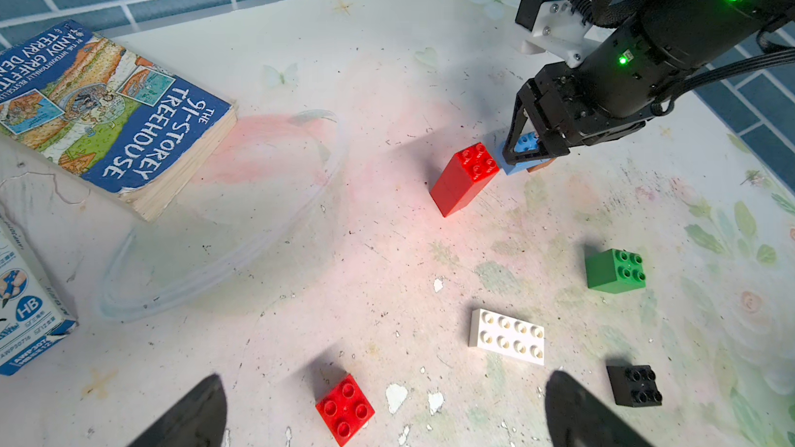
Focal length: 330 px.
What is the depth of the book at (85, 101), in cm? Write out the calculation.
Real span ≈ 13.2 cm
Endpoints: (50, 161), (119, 44)
Apparent span = √((119 - 50)² + (161 - 44)²) = 136 px
Depth = focal length · real span / apparent span = 330 · 13.2 / 136 = 32.0 cm
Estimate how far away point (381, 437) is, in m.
0.263
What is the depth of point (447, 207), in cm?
33.8
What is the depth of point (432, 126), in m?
0.394
